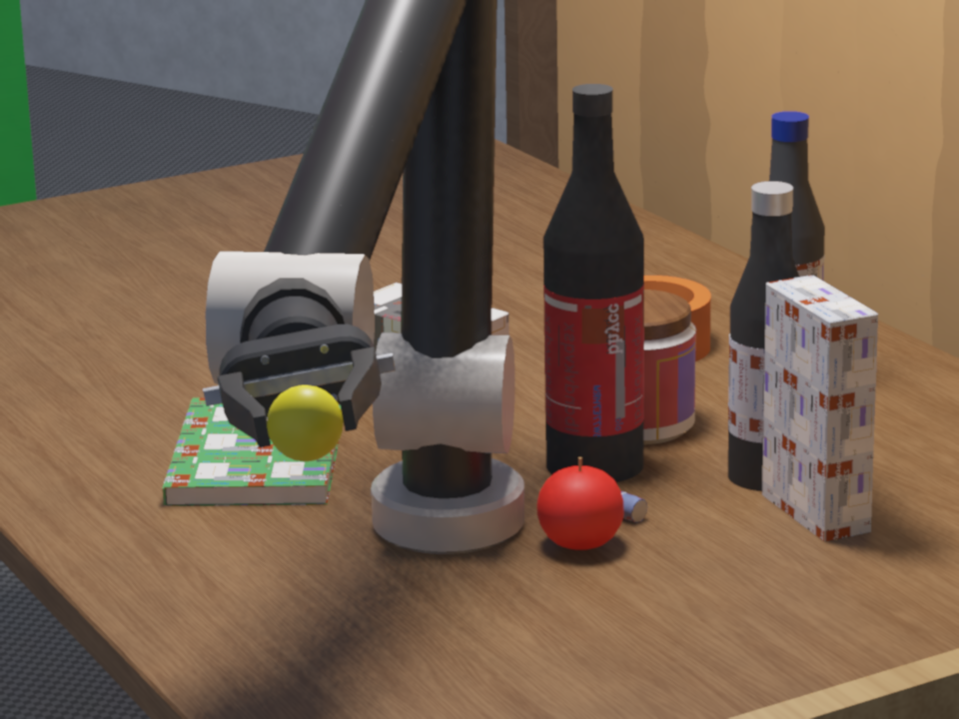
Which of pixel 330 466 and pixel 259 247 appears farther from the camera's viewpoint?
pixel 259 247

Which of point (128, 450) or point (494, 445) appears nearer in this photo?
point (494, 445)

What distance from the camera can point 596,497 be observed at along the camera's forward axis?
74.90 inches

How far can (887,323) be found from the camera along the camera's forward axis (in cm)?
257.0

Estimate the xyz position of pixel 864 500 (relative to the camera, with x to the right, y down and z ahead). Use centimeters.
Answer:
(27.9, 10.2, 193.8)

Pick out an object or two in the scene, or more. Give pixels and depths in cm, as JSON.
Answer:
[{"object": "ball", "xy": [305, 423], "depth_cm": 138.2}, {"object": "box", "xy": [819, 406], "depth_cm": 190.9}]

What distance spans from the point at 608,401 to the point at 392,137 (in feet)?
1.141

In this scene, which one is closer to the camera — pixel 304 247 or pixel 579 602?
pixel 304 247

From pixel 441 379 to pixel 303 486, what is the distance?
0.572 feet

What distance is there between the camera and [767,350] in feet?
6.461

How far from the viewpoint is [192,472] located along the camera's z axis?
2.038 m

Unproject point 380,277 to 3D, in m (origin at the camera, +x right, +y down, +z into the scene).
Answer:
(-0.093, -0.077, 2.504)

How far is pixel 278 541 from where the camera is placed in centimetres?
195.7

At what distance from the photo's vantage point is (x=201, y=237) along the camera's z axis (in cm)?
262.7

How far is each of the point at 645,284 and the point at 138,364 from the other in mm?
445

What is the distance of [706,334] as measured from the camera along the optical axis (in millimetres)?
2287

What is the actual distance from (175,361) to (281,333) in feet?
2.511

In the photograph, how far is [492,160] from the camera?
1925 millimetres
